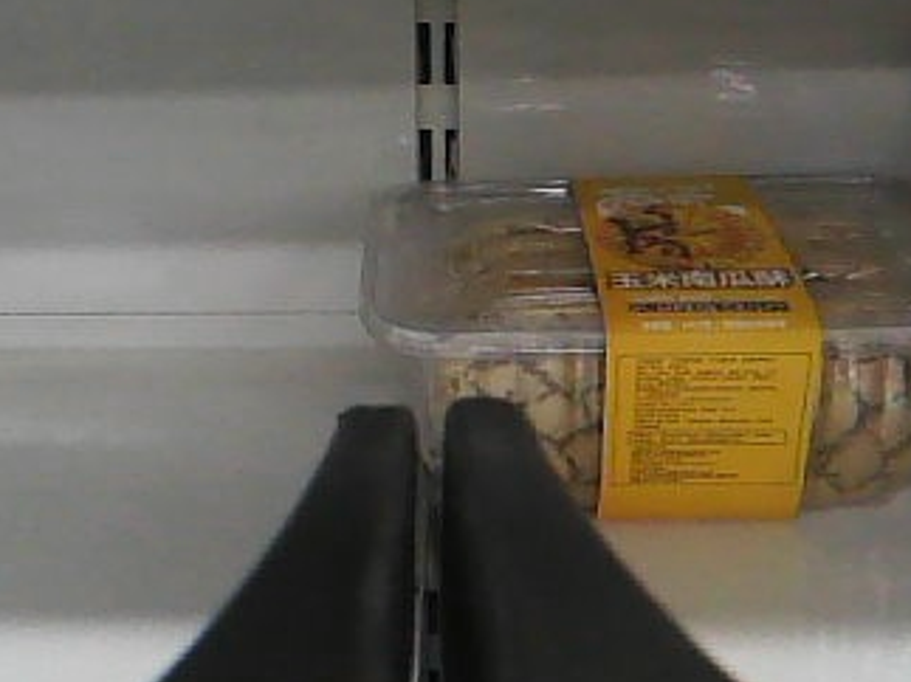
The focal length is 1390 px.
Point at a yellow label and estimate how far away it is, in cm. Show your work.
Pixel: (692, 345)
Edges: (604, 354), (821, 338)
Size in the image = √((821 − 604)² + (354 − 338)²) = 218 px
Real size ≈ 7.3 cm
Distance = focal length × real size / size in the image = 1390 × 7.3 / 218 = 46.5 cm
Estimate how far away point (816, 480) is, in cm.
50.8
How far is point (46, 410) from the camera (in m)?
0.615
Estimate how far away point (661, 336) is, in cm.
47.4
